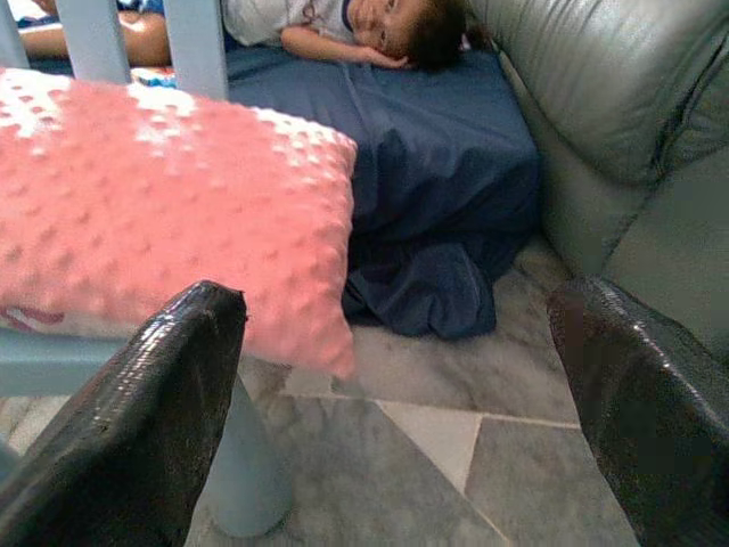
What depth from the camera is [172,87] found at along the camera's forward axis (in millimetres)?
701

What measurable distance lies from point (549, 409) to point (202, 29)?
0.612 meters

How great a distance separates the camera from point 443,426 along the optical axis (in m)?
0.611

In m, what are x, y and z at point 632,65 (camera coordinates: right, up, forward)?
(0.275, 0.208, 0.467)

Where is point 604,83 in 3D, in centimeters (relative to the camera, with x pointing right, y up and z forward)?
(26.6, 20.5, 50.6)

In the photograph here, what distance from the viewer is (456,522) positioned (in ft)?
1.750

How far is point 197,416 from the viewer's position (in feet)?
0.244

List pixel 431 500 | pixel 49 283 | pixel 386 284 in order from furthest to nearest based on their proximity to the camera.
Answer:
pixel 386 284, pixel 431 500, pixel 49 283

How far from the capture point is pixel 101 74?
41.8 centimetres

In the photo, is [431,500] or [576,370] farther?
[431,500]

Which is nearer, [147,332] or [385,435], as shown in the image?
[147,332]

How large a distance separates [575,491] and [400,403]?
0.239 meters

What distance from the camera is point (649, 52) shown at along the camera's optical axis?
1.474 ft

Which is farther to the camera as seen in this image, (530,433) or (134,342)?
(530,433)

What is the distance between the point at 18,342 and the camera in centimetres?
26.8

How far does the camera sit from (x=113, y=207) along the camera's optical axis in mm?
266

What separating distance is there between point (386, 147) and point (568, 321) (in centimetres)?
56.9

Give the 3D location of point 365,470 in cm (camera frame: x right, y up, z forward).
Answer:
(0.3, -24.6, 56.9)

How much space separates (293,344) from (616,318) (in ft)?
0.665

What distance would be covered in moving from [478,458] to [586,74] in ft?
1.593

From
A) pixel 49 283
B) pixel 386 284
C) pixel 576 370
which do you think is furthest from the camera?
pixel 386 284

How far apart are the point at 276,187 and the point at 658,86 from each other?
0.394 meters

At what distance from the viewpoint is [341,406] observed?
62.5cm
